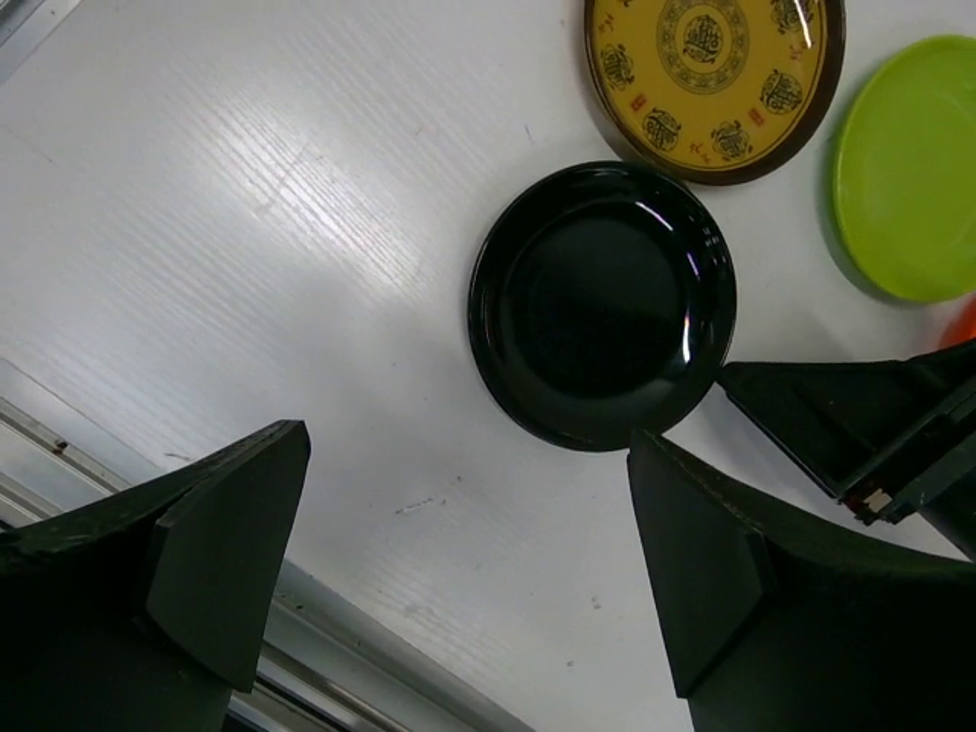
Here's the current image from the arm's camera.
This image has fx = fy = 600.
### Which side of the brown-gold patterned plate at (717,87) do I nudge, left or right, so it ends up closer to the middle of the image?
Right

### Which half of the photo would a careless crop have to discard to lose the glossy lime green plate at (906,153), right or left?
Right

